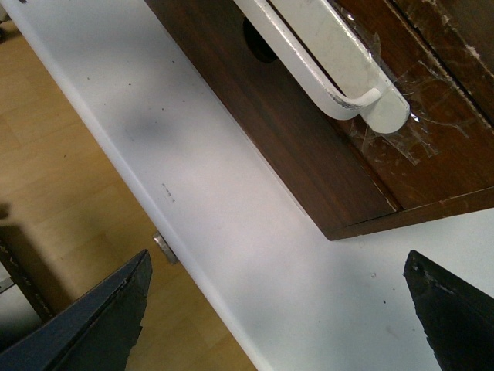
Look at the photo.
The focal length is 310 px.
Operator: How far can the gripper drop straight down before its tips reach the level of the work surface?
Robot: Roughly 0.19m.
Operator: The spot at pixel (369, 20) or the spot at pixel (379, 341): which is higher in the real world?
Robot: The spot at pixel (369, 20).
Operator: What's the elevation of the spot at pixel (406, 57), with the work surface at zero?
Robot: Roughly 0.19m.
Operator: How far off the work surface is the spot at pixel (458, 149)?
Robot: Roughly 0.18m.
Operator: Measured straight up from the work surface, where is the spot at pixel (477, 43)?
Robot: Roughly 0.21m.
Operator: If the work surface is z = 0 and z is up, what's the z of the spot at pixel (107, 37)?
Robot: Roughly 0.00m.
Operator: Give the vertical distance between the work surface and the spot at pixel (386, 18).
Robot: Roughly 0.19m.
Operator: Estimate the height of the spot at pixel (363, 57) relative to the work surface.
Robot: Roughly 0.17m.
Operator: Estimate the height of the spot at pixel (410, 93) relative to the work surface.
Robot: Roughly 0.18m.
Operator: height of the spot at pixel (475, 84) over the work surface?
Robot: Roughly 0.20m.
